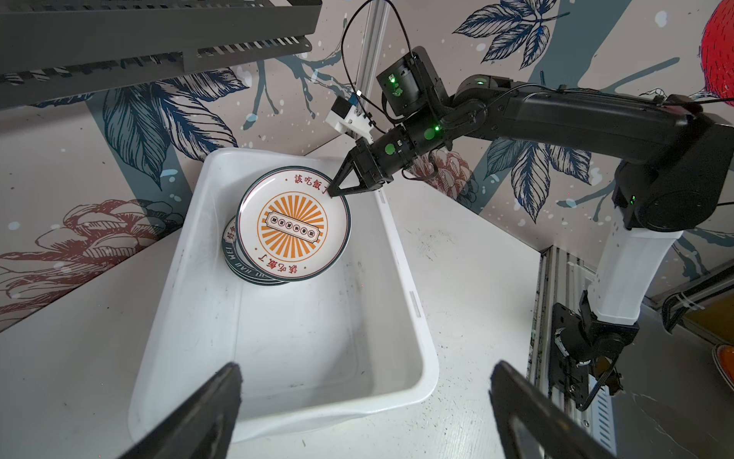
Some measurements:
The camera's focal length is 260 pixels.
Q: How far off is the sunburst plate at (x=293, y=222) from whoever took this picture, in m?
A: 0.427 metres or so.
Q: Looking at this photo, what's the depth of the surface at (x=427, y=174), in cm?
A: 87.5 centimetres, roughly.
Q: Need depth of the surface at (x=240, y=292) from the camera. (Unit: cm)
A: The camera is 46.1 centimetres from the surface at (x=240, y=292).
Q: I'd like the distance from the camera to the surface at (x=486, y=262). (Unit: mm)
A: It's roughly 665 millimetres from the lens.
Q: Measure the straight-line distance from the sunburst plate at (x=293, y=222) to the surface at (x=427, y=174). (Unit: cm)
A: Roughly 57.7 centimetres.
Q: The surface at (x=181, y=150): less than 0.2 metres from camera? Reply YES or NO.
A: NO.
